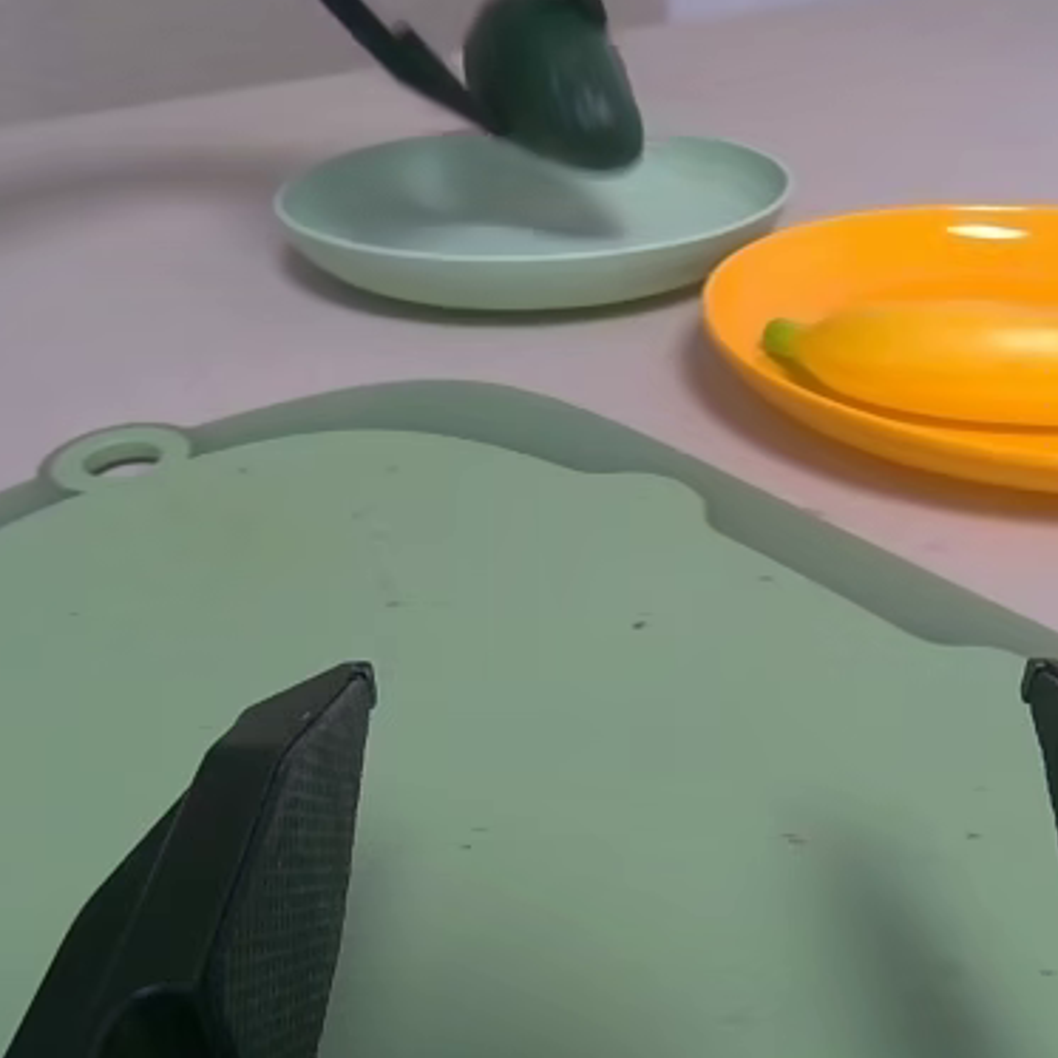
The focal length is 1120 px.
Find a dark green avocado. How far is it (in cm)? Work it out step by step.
Location: (546, 69)
Edge pixels: (476, 22), (640, 149)
Apparent size = √((640 − 476)² + (149 − 22)²) = 207 px
Physical size ≈ 6.6 cm
Depth = focal length × physical size / apparent size = 1120 × 6.6 / 207 = 35.7 cm
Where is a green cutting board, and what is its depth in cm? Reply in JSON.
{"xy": [710, 889], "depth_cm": 17.1}
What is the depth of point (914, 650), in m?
0.216
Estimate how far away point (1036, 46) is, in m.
0.662
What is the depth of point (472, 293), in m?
0.352
